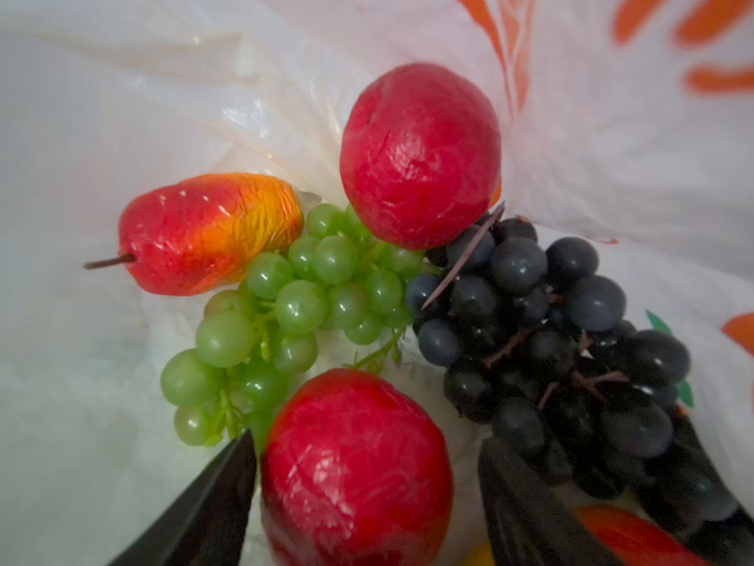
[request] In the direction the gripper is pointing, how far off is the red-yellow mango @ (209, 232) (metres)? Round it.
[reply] 0.05 metres
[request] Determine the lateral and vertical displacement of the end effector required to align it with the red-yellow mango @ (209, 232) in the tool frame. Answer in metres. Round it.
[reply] left 0.06 metres, up 0.05 metres
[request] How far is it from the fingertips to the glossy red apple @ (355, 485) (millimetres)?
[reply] 24 millimetres
